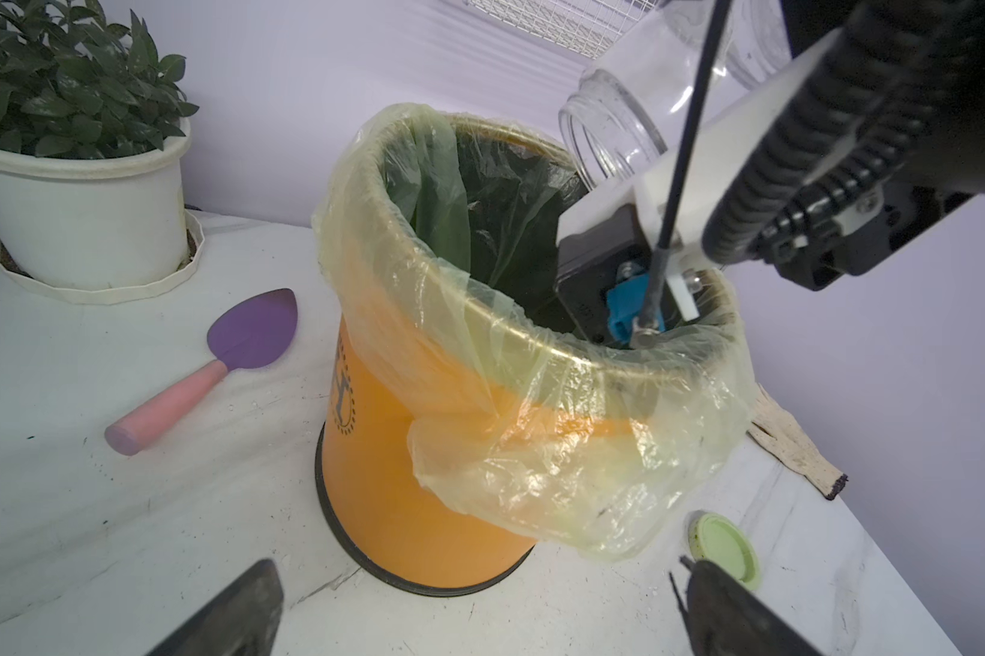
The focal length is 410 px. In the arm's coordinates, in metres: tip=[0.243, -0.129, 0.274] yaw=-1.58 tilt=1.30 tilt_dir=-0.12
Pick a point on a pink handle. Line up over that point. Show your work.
Pink handle: at (204, 374)
Spot straight below the gripper: below the image
Offset right in the image ≈ -0.182 m
Offset up in the image ≈ 0.215 m
Image right, in the arm's axes = (cos(yaw), sin(yaw)) = (cos(-1.58), sin(-1.58)) = (-0.009, -1.000)
Image up, in the arm's axes = (-sin(yaw), cos(yaw)) = (1.000, -0.009)
Move = offset right × image right + offset up × image up = -0.182 × (-0.009, -1.000) + 0.215 × (1.000, -0.009) = (0.217, 0.180) m
Target = tip + move = (0.243, -0.129) + (0.217, 0.180) = (0.460, 0.051) m
Length of the move = √(0.217² + 0.180²) = 0.282 m
Lined up already (within 0.02 m)? 0.282 ≥ 0.02, so no
